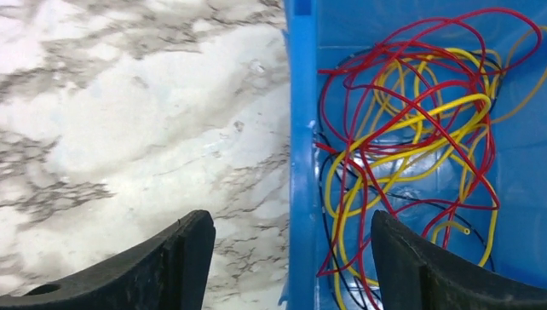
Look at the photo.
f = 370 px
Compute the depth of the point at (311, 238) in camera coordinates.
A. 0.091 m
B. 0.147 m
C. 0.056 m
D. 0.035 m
B.
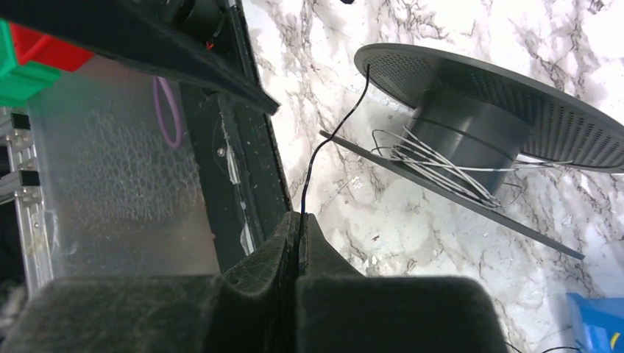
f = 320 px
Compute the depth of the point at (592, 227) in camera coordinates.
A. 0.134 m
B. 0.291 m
B.
